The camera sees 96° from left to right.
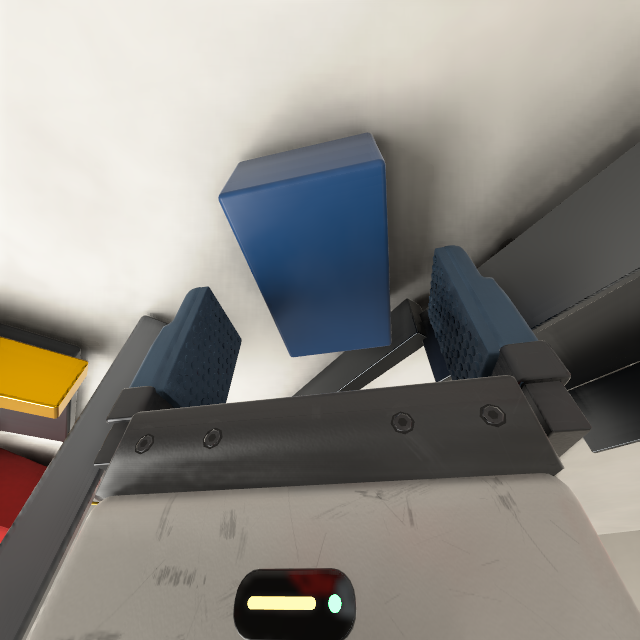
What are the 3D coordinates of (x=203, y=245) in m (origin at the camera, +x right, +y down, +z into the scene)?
(-0.059, -0.038, 0.144)

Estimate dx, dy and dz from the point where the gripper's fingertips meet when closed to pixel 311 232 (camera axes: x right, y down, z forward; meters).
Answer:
(-0.005, -0.022, -0.030)

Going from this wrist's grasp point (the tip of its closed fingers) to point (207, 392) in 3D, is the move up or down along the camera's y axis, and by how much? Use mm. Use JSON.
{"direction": "down", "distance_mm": 38}

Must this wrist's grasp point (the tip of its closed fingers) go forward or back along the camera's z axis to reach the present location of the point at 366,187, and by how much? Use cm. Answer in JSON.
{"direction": "back", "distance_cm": 4.1}

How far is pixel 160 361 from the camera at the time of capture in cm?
9.6

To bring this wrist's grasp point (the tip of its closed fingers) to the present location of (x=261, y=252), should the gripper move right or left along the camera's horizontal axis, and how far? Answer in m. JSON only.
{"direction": "left", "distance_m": 0.024}

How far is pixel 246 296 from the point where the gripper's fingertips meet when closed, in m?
0.059

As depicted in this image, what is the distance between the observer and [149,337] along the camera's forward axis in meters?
0.171

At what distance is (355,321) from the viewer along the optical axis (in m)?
0.134

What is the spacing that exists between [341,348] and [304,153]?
0.294ft

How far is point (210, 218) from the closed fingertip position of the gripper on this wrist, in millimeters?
66

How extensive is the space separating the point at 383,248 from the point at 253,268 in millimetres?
51

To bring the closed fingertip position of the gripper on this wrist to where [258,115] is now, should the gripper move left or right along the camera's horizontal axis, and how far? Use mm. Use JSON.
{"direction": "left", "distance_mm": 24}

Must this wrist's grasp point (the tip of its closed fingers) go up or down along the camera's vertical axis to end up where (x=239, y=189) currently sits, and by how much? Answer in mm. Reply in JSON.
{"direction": "up", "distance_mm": 33}

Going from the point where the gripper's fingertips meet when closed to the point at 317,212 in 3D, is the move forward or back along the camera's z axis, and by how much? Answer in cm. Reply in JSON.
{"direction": "back", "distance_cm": 3.5}

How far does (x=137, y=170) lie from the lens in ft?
0.391

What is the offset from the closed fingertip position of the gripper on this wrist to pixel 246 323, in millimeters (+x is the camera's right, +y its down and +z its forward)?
(-50, 11, 55)

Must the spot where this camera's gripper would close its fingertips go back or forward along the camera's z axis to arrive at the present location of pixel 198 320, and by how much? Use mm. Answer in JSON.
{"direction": "back", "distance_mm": 18}

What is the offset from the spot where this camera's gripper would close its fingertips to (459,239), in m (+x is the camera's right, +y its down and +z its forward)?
(0.068, -0.031, 0.011)

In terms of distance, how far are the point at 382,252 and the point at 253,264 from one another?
0.163 feet
